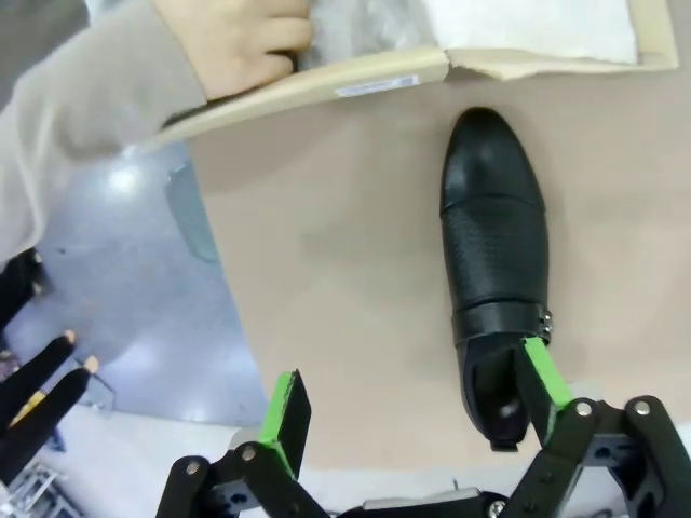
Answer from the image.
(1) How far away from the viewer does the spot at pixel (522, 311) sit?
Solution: 26 centimetres
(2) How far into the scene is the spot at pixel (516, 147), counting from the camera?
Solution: 26 centimetres
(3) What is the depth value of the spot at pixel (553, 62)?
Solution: 17 centimetres
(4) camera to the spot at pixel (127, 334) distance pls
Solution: 171 centimetres
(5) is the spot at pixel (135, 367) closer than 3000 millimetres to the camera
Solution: yep
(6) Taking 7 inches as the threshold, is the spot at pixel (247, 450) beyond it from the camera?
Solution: nope
